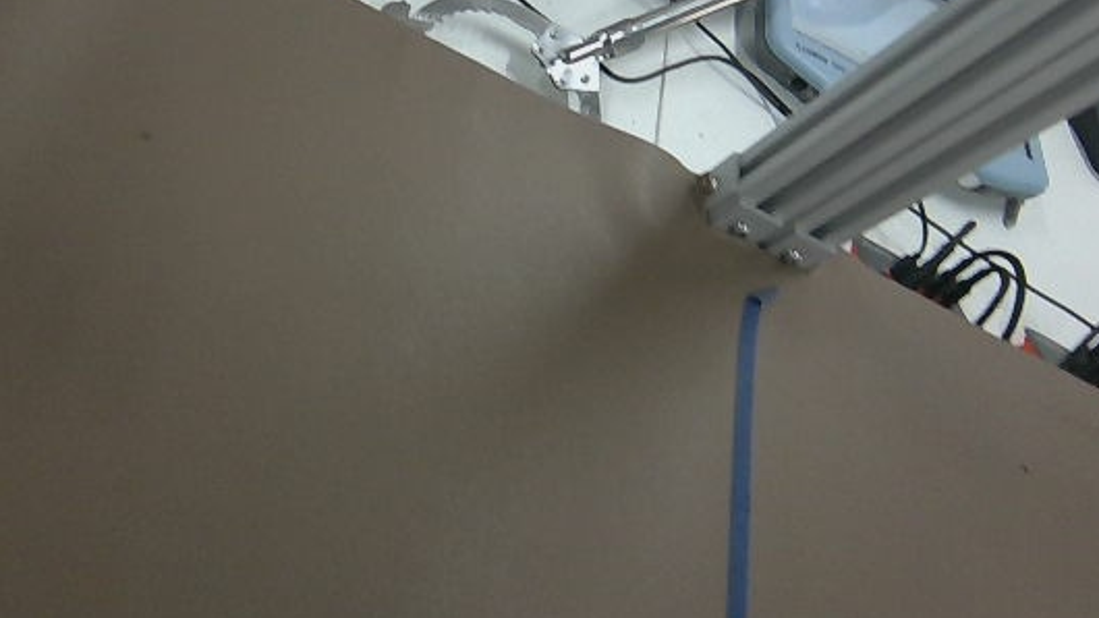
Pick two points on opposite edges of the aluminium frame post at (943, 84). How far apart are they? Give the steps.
Actual size: about 5.9 cm
Opposite edges: (907, 35), (996, 157)
Size in pixels = sqrt((996 - 907)^2 + (157 - 35)^2) = 151 px
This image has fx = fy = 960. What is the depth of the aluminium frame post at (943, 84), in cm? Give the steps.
Depth = focal length * actual size / size in pixels = 960 * 5.9 / 151 = 37.5 cm
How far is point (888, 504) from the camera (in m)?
0.444
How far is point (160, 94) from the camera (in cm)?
34.9
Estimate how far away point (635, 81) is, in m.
0.621
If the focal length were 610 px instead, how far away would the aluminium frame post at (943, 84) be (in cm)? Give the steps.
Depth = focal length * actual size / size in pixels = 610 * 5.9 / 151 = 23.8 cm
